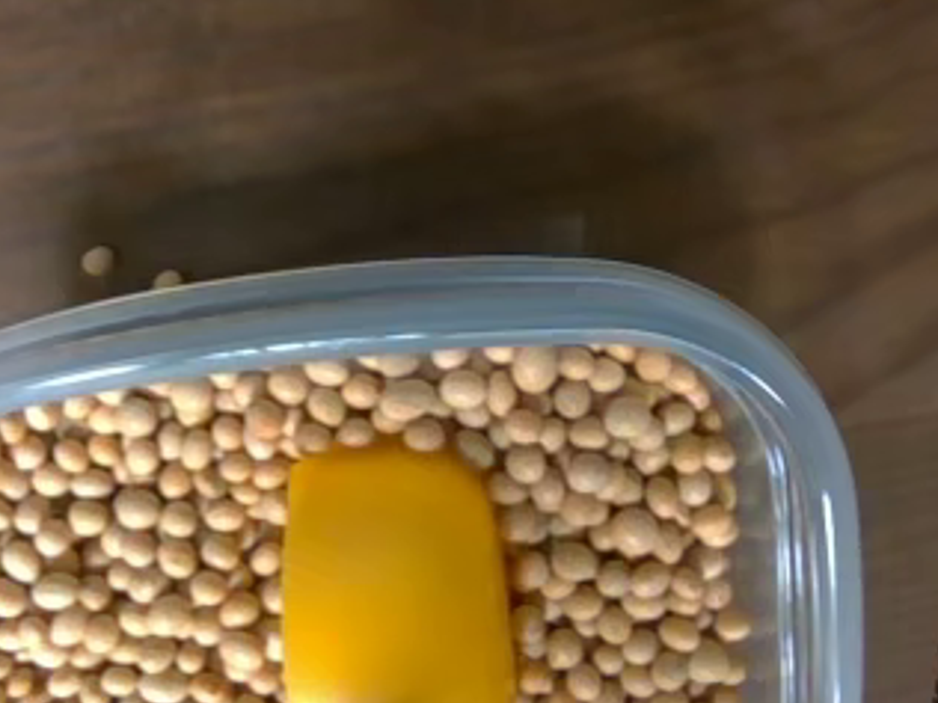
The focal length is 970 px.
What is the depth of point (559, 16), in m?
0.196
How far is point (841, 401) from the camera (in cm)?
21.7
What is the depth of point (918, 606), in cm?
23.1
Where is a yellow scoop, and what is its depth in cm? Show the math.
Location: (396, 630)
Opposite edges: (287, 669), (512, 667)
Size in the image = √((512 − 287)² + (669 − 667)²) = 225 px
Actual size ≈ 3.8 cm
Depth = focal length × actual size ÷ size in the image = 970 × 3.8 ÷ 225 = 16.4 cm
